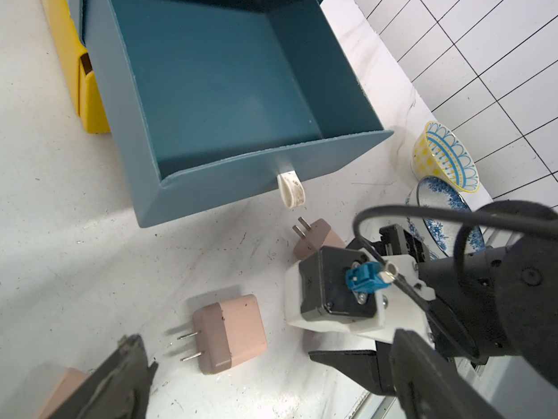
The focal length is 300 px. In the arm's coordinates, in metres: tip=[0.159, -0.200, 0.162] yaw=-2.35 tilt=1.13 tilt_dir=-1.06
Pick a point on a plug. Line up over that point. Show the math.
Plug: at (229, 334)
Going straight down, the gripper lands at: (148, 366)
Gap right in the image ≈ 0.047 m
Gap up in the image ≈ 0.018 m
Image right, in the arm's axes = (cos(yaw), sin(yaw)) = (cos(-2.35), sin(-2.35)) = (-0.703, -0.711)
Image up, in the arm's axes = (-sin(yaw), cos(yaw)) = (0.711, -0.703)
Move = gap right · image right + gap up · image up = 0.047 · (-0.703, -0.711) + 0.018 · (0.711, -0.703) = (-0.020, -0.046) m
Goal = tip + move = (0.159, -0.200) + (-0.020, -0.046) = (0.139, -0.246) m
Length of the move = √((-0.020)² + (-0.046)²) = 0.050 m
Lined up already (within 0.02 m)? 0.050 ≥ 0.02, so no
